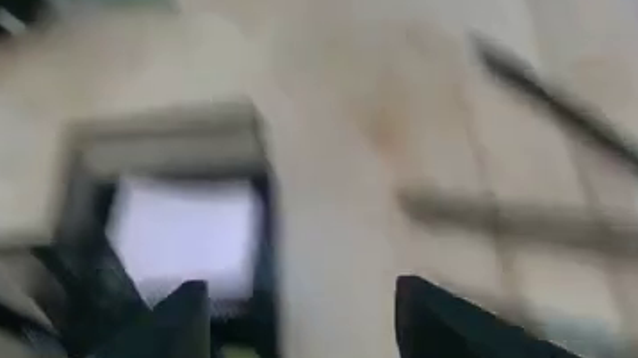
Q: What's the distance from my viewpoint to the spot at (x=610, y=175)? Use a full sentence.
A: The spot at (x=610, y=175) sits 319mm from the camera.
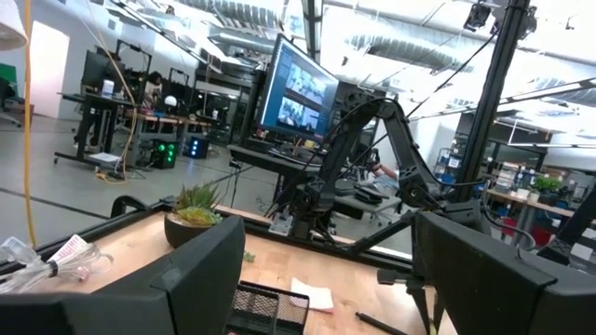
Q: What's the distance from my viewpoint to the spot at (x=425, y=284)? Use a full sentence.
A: The spot at (x=425, y=284) sits 522mm from the camera.
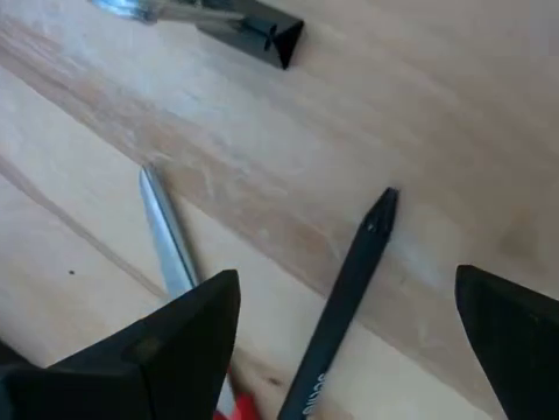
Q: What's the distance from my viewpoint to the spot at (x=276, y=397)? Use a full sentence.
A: The spot at (x=276, y=397) sits 145mm from the camera.
